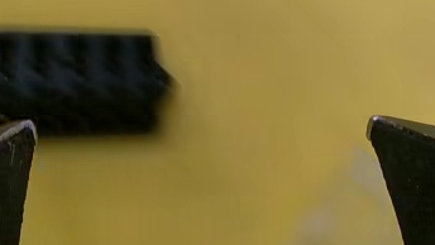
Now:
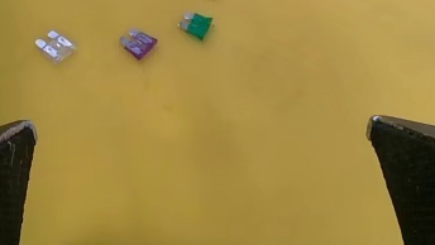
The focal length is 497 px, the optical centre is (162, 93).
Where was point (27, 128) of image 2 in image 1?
on the gripper
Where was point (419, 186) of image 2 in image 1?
on the gripper
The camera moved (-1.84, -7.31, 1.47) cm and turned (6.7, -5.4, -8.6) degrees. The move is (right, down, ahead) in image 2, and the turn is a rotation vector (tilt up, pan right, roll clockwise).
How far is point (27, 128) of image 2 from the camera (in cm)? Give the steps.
In image 1: it moves with the camera, so can't triangulate
Estimated depth ~ 10.0 cm
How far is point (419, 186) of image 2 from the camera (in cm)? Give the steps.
In image 1: it moves with the camera, so can't triangulate
Estimated depth ~ 8.7 cm
